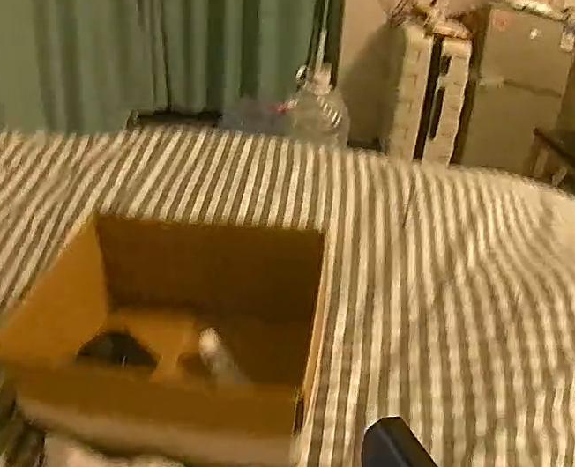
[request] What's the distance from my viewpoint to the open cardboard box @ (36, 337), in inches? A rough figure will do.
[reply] 15 inches
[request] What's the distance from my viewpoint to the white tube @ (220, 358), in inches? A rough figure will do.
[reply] 18 inches
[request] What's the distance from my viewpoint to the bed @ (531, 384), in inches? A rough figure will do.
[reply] 17 inches
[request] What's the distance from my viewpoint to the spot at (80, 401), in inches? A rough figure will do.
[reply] 13 inches
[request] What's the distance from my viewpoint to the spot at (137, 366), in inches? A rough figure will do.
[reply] 17 inches
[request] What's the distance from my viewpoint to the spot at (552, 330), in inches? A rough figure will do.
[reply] 18 inches
